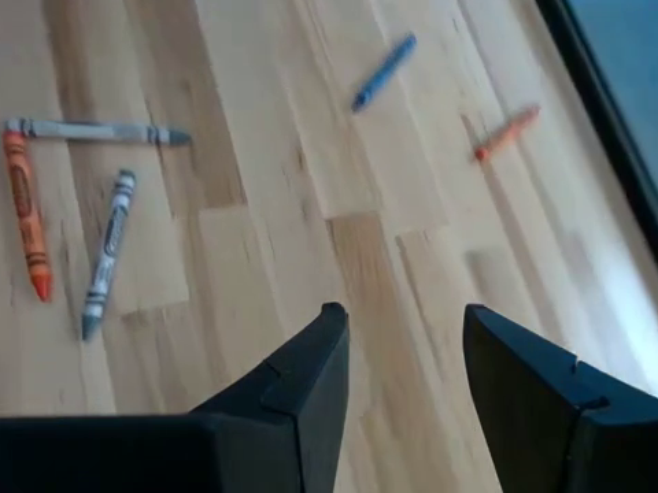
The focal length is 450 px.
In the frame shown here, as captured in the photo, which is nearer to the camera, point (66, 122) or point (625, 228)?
point (66, 122)

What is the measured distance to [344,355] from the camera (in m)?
0.09

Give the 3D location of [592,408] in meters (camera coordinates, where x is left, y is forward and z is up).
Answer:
(-0.035, 0.056, -0.022)

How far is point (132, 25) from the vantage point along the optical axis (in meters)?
0.29

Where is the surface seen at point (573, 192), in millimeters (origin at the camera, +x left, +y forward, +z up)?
(-205, 352, 45)

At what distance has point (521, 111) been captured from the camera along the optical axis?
0.36 metres

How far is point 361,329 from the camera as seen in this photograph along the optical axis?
0.889 feet

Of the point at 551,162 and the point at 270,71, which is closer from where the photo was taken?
the point at 270,71

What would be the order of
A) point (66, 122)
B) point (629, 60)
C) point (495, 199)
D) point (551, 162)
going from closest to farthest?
point (66, 122)
point (495, 199)
point (551, 162)
point (629, 60)

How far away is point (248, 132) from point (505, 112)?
0.21 m

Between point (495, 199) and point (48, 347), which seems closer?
point (48, 347)

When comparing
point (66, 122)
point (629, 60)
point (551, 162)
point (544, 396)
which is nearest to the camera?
point (544, 396)

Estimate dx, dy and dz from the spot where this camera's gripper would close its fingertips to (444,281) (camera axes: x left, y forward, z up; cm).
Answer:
(-5.8, 18.8, -0.5)

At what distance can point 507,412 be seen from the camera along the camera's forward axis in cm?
7.7

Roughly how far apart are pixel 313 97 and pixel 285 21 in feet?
0.21

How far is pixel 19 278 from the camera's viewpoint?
234 mm

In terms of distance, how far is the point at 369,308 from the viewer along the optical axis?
276 mm

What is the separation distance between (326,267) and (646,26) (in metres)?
2.58

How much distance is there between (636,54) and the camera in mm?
1927

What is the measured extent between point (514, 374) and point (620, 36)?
2.49 meters

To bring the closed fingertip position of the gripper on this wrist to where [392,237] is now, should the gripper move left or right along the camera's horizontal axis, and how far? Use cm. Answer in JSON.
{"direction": "right", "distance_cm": 2.2}

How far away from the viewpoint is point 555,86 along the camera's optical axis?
0.39 metres

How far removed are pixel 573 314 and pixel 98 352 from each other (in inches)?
12.19

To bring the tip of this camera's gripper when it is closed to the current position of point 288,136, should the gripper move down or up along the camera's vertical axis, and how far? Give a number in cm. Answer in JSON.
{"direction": "up", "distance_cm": 9.2}

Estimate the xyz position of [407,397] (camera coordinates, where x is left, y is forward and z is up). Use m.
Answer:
(-0.048, 0.265, -0.092)

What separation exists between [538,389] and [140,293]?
223 millimetres

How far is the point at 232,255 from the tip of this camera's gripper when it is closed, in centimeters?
17.5
